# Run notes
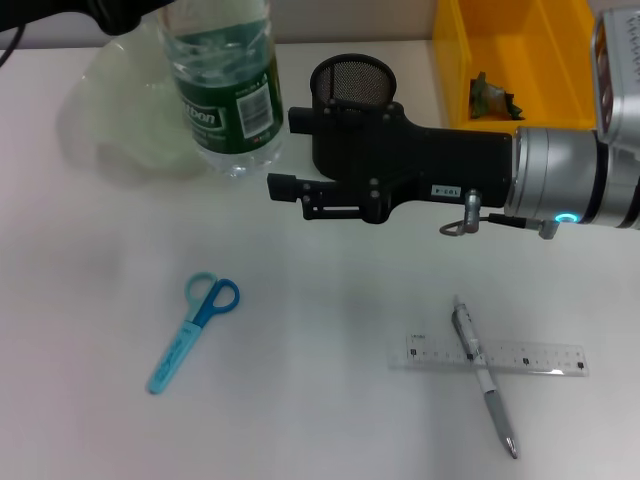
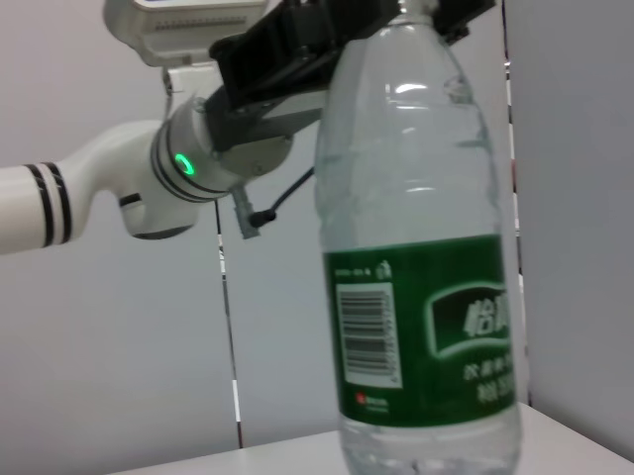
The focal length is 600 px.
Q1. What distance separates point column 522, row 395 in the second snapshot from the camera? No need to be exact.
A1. 85cm

